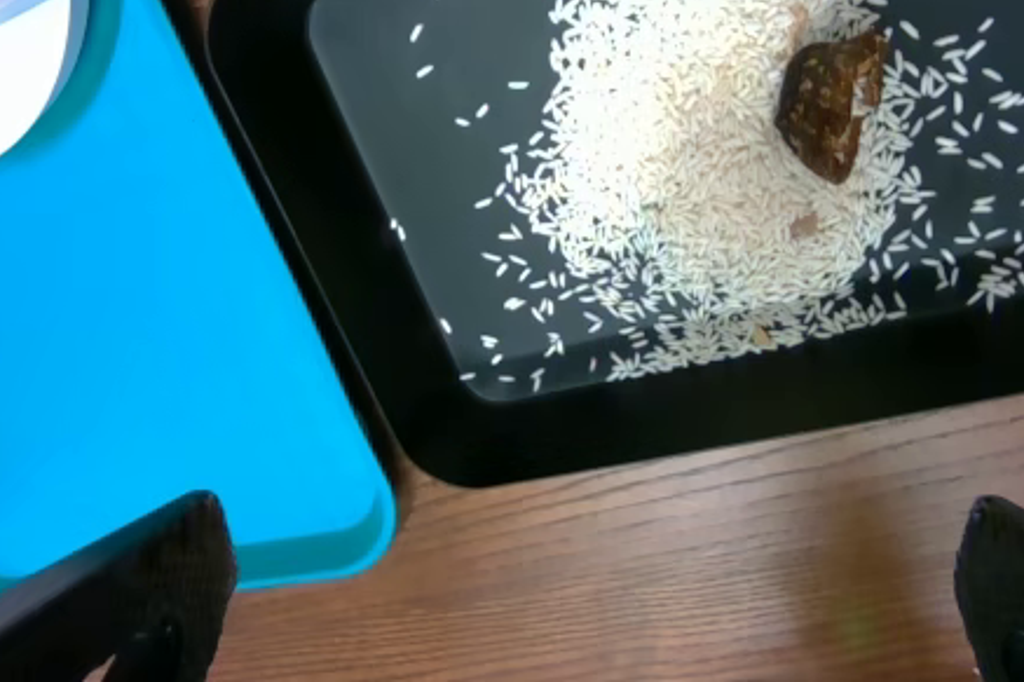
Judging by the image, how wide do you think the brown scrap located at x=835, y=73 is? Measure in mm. 25 mm.
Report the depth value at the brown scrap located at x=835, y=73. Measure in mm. 213 mm.
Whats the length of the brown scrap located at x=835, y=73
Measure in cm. 3.7 cm.
